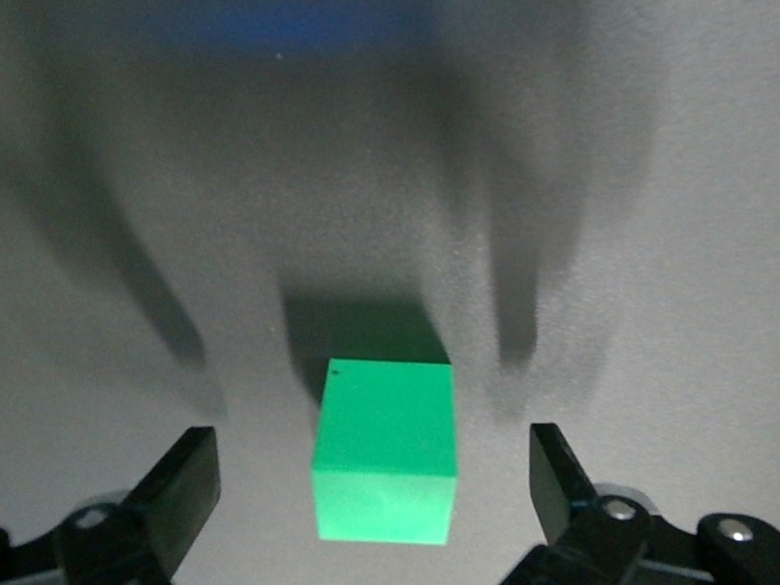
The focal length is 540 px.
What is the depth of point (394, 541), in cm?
14.1
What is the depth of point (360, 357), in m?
0.151
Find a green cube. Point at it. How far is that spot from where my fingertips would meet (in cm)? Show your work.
Where the fingertips would meet: pixel (375, 460), depth ≈ 16.4 cm
Green cube: pixel (385, 460), depth ≈ 12.8 cm
Ahead = object depth − fingertip depth = 12.8 − 16.4 = -3.6 cm
Right of the fingertips ≈ 0.5 cm
Down from the fingertips ≈ -1.4 cm
Distance = √(ahead² + right² + down²) = √((-3.6)² + 0.5² + (-1.4)²) = 3.9 cm
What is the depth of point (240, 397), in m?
0.161
